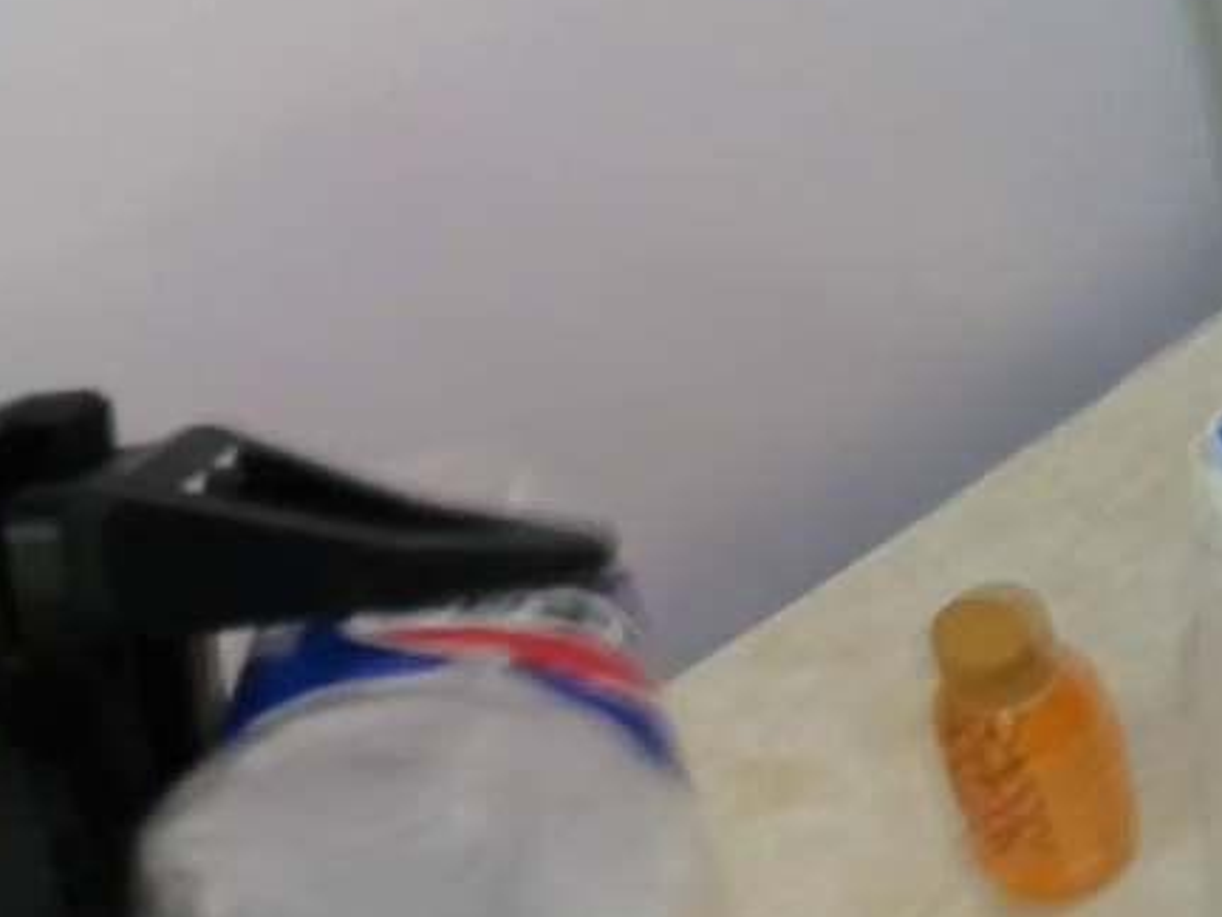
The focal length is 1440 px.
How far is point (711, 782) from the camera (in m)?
0.622
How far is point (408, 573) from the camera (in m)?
0.193
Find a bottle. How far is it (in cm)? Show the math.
Location: (1025, 720)
Edges: (947, 769), (1113, 714)
Apparent span = √((1113 − 947)² + (769 − 714)²) = 175 px
True span ≈ 5.9 cm
Depth = focal length × true span / apparent span = 1440 × 5.9 / 175 = 48.5 cm
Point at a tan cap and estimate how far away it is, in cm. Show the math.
Location: (994, 635)
Edges: (932, 639), (1053, 639)
Apparent span = 1053 − 932 = 121 px
True span ≈ 3.9 cm
Depth = focal length × true span / apparent span = 1440 × 3.9 / 121 = 46.4 cm
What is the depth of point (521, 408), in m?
0.653
